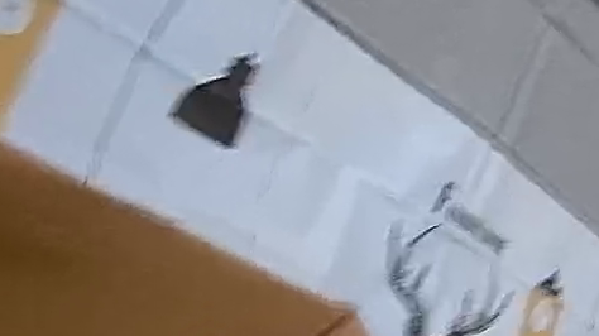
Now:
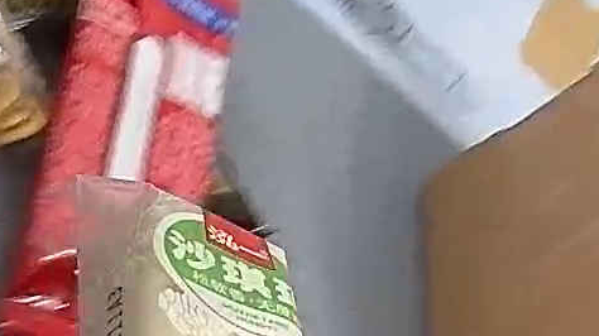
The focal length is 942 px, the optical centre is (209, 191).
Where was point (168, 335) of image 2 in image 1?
out of view
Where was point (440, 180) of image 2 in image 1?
out of view
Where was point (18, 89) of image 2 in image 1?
out of view
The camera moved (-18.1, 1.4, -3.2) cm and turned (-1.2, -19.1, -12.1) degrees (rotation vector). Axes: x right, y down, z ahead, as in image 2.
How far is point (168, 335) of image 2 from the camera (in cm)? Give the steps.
In image 1: out of view, so can't triangulate
Depth by eye: about 14.7 cm
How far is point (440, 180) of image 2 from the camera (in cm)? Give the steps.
In image 1: out of view, so can't triangulate
Depth by eye: about 46.4 cm
